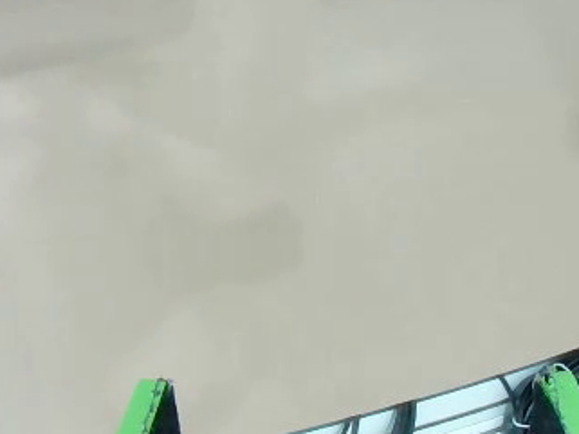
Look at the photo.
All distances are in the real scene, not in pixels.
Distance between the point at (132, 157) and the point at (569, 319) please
about 287 mm
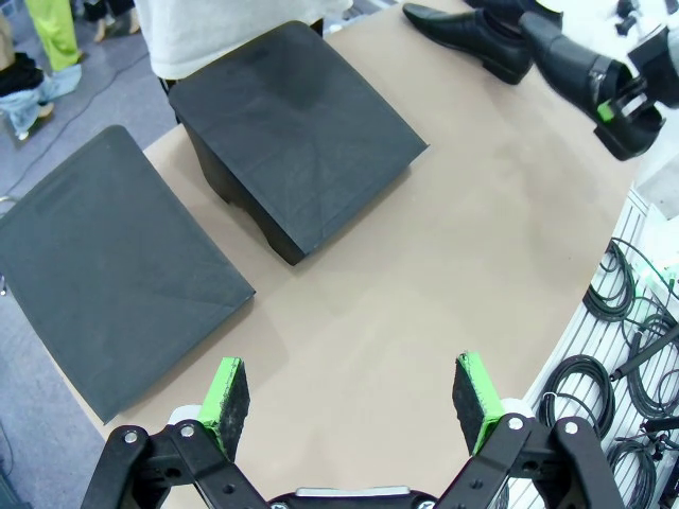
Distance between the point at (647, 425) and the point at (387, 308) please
about 574 mm
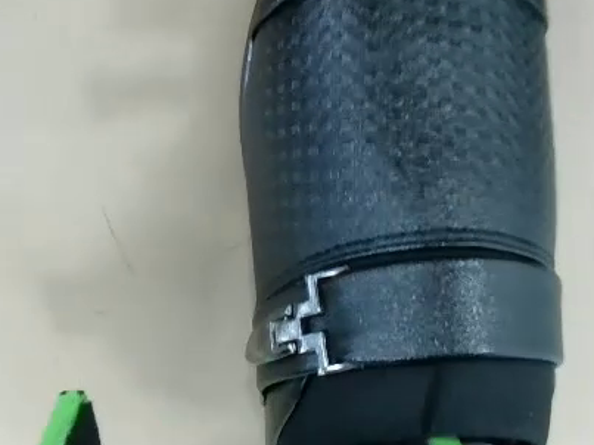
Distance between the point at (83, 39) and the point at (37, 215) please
about 68 mm
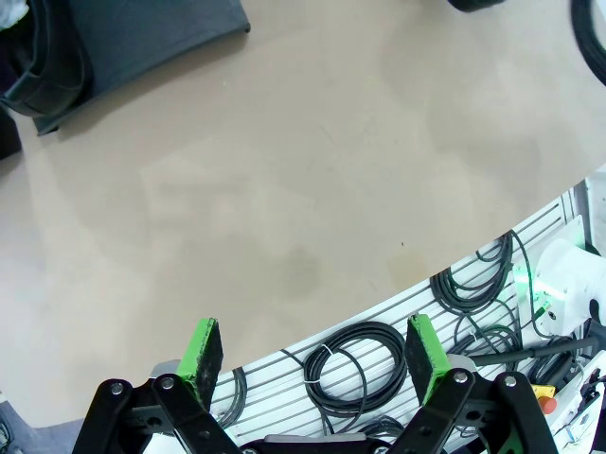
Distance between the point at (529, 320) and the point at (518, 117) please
about 434 mm
